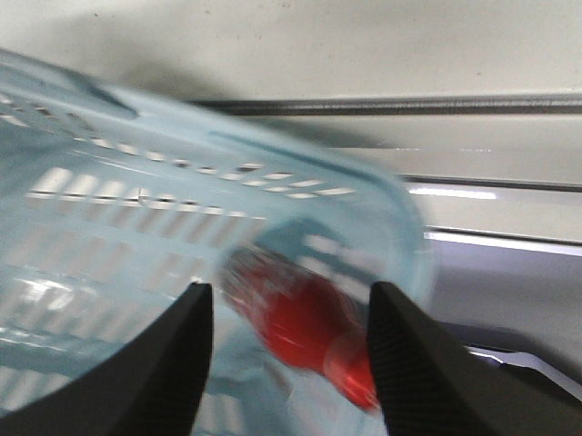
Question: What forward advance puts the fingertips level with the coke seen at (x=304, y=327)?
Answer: Roughly 8.1 centimeters.

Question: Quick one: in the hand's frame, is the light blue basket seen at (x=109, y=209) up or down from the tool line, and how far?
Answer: The gripper should go 5.5 centimeters down.

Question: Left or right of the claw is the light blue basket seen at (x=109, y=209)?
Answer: Pretty sure it's left.

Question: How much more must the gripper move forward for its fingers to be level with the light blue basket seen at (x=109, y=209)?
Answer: 21.4 centimeters ahead.

